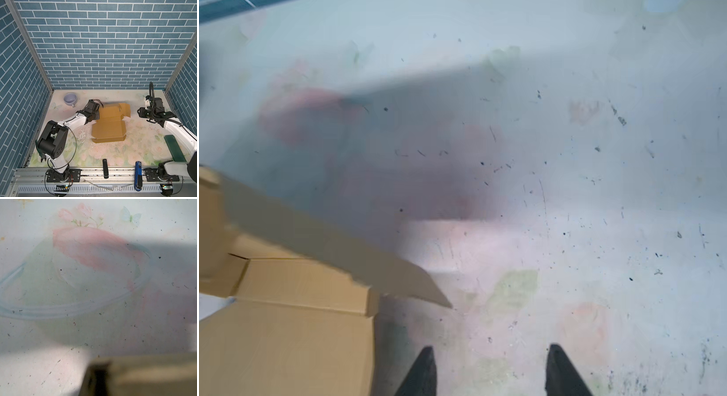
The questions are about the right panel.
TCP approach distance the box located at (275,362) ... 4 inches
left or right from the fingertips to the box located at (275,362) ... Left
